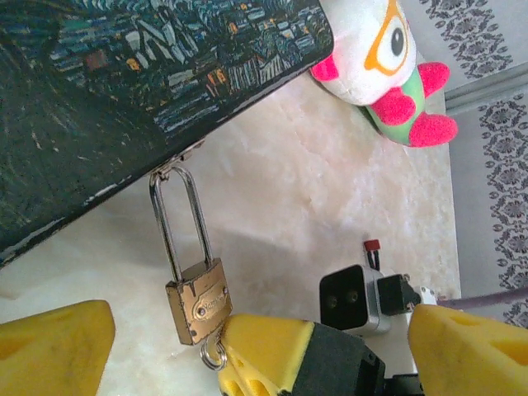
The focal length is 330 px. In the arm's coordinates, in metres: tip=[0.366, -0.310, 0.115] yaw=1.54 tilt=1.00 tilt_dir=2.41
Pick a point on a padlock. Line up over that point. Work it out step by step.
Padlock: pixel (198, 299)
Where the gripper would land: (169, 308)
Gap right in the picture ≈ 0.012 m
Gap up in the picture ≈ 0.003 m
Picture right, in the arm's axes = (cos(yaw), sin(yaw)) = (cos(1.54), sin(1.54)) = (0.031, 1.000)
Picture up, in the arm's axes = (-sin(yaw), cos(yaw)) = (-1.000, 0.031)
Move = gap right * picture right + gap up * picture up = 0.012 * (0.031, 1.000) + 0.003 * (-1.000, 0.031) = (-0.003, 0.012) m
Target = tip + move = (0.366, -0.310) + (-0.003, 0.012) = (0.363, -0.298) m
Length of the move = sqrt((-0.003)^2 + 0.012^2) = 0.012 m
Lined up already (within 0.02 m)? 0.012 < 0.02, so yes
